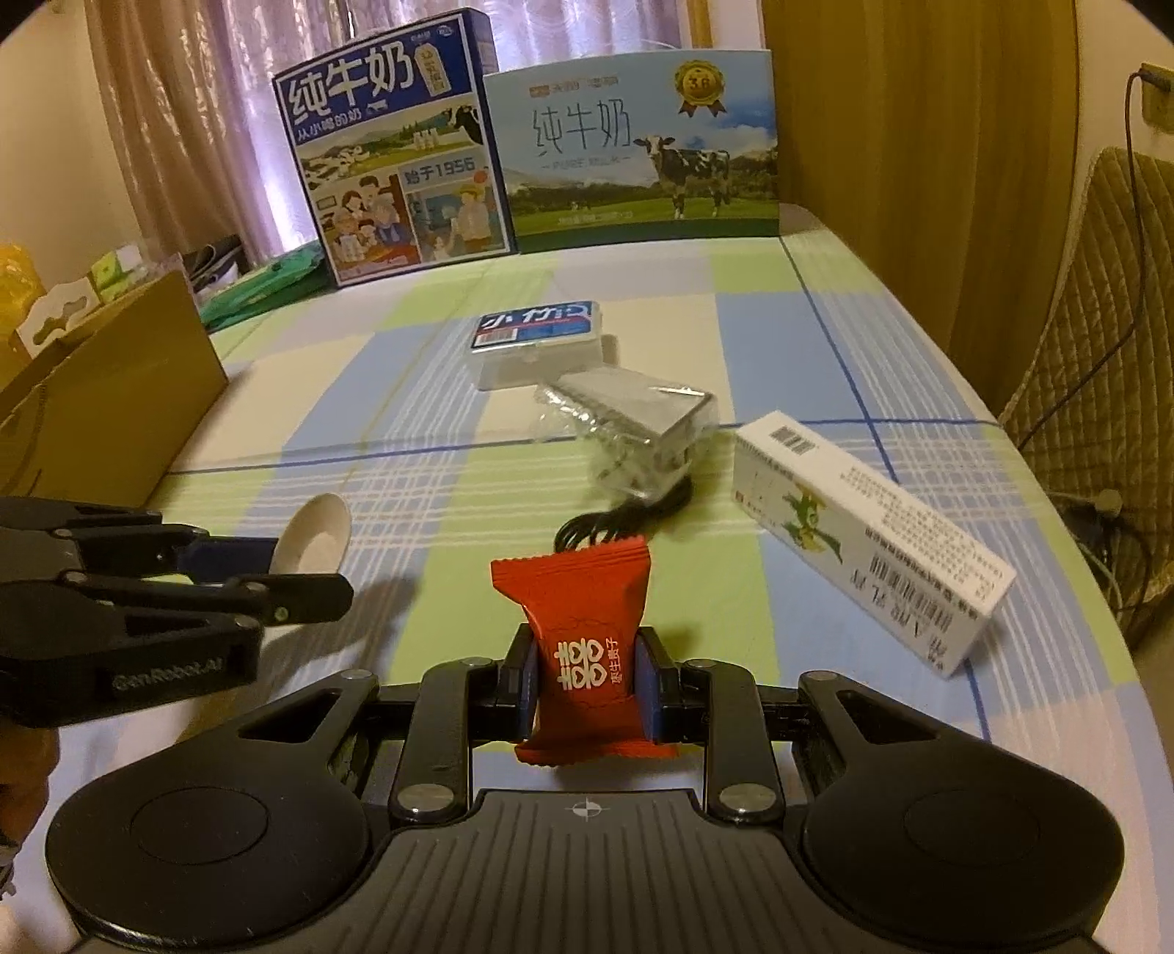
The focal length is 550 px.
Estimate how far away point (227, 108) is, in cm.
102.6
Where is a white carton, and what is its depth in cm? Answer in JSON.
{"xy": [886, 548], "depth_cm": 16.9}
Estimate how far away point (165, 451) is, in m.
0.346
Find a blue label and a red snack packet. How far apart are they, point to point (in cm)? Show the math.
Blue label: pixel (560, 319), depth ≈ 33.2 cm
Red snack packet: pixel (580, 601), depth ≈ 13.8 cm
Offset across the image ≈ 14.3 cm
Depth offset = 33.2 − 13.8 = 19.4 cm
Straight-line distance = √(offset across the image² + depth offset²) = √(14.3² + 19.4²) = 24.1 cm
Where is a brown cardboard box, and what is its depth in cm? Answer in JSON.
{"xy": [140, 385], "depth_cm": 31.5}
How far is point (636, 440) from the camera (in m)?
0.218
